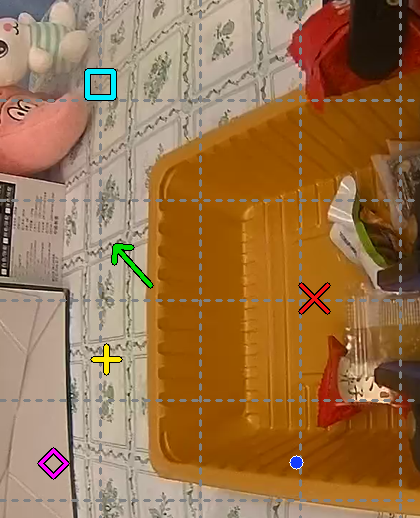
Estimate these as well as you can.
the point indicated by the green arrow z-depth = 528mm
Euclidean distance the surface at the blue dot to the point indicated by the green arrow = 318mm
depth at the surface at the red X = 335mm
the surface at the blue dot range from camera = 268mm
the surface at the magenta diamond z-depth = 534mm
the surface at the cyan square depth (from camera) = 609mm
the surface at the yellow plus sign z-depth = 513mm
